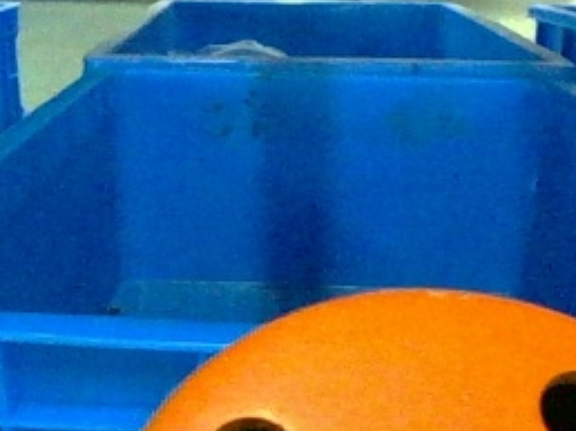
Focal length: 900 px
Query: Pick the farther one: the spot at pixel <257, 112> or the spot at pixel <79, 425>.
Result: spot at pixel <257, 112>
Query: I need to know: is the spot at pixel <18, 396> nearer the camera than the spot at pixel <202, 123> is? Answer yes or no.
Result: yes
Query: i need the depth for the spot at pixel <329, 177>
In centimeters, please. Leave out the unit.
Result: 63.9
Query: Along the viewing direction, how far away is the spot at pixel <81, 144> in centimeters? Leave out the unit.
Result: 53.8
Query: quick q: the spot at pixel <309, 327> under 5 centimetres from the cam? Answer yes or no.
Result: no
